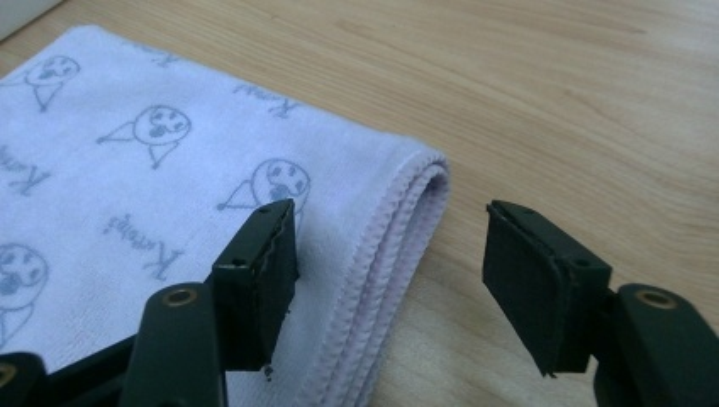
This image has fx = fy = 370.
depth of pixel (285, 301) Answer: 7.9 cm.
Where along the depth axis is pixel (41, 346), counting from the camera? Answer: 9.1 cm.
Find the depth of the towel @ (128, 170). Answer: 11.4 cm.
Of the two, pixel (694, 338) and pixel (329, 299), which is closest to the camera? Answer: Pixel (694, 338).
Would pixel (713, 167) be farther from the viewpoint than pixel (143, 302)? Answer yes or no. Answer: Yes.
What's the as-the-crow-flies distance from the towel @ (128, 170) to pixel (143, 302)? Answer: 4.4 cm.
